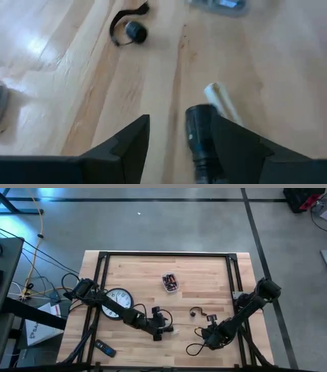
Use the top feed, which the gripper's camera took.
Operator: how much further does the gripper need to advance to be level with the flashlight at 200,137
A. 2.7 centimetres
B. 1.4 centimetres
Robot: A
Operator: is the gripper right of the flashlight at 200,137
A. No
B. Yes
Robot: A
